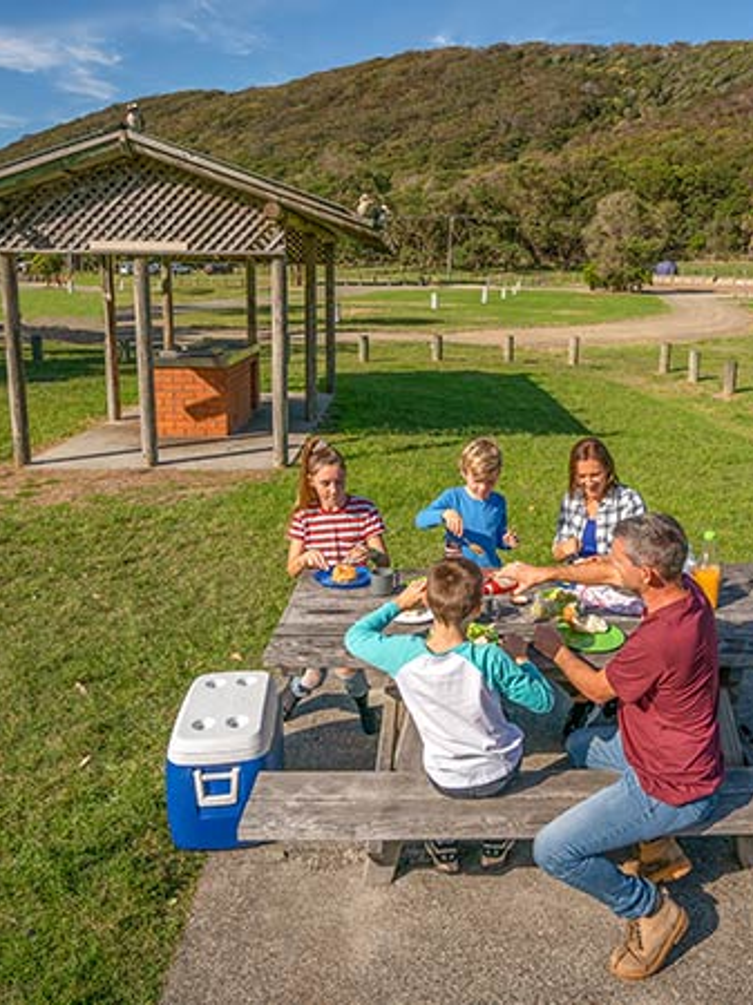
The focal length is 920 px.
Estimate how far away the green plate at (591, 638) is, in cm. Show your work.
Endpoints: (563, 639), (626, 638)
Real size ≈ 28.1 cm
Apparent size = sqrt((626 - 563)^2 + (639 - 638)^2) = 63 px
Depth = focal length * real size / apparent size = 920 * 28.1 / 63 = 410.3 cm
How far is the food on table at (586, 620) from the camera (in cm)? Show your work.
Endpoints: (560, 611), (608, 628)
Real size ≈ 22.7 cm
Apparent size = sqrt((608 - 560)^2 + (628 - 611)^2) = 51 px
Depth = focal length * real size / apparent size = 920 * 22.7 / 51 = 409.5 cm
